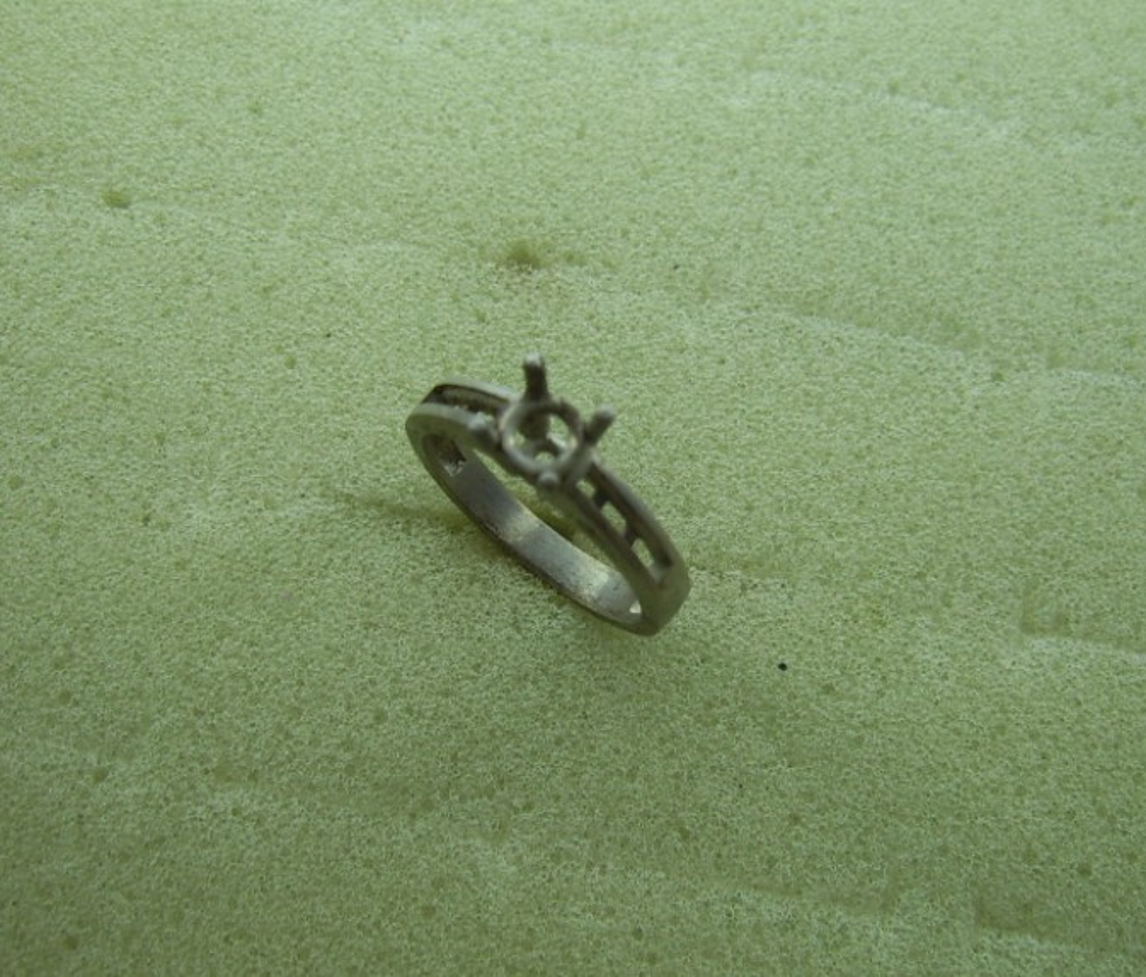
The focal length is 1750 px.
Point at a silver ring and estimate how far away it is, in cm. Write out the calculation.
Location: (559, 484)
Endpoints: (433, 388), (675, 613)
Span in the image = √((675 - 433)² + (613 - 388)²) = 330 px
Real span ≈ 2.0 cm
Depth = focal length × real span / span in the image = 1750 × 2.0 / 330 = 10.6 cm
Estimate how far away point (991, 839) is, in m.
0.11
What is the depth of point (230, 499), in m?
0.12
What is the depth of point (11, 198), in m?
0.13
